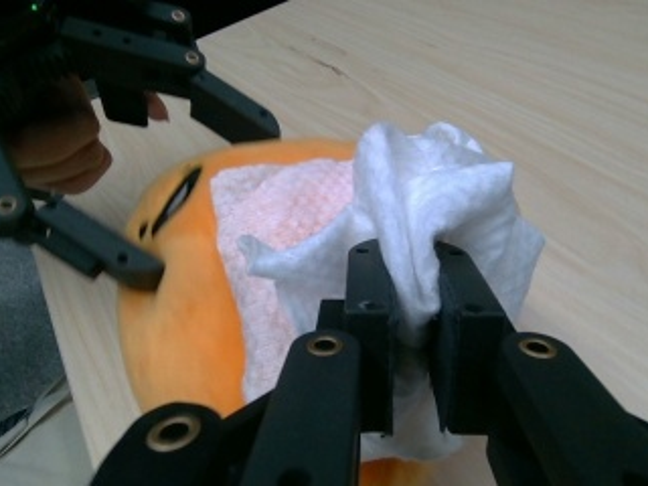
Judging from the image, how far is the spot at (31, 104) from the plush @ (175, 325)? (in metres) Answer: 0.118
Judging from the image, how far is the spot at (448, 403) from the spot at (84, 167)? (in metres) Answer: 0.181
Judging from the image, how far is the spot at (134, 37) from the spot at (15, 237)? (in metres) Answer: 0.085
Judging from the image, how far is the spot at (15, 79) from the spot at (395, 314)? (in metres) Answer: 0.161
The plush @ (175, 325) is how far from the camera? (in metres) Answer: 0.114
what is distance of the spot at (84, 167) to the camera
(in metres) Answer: 0.194
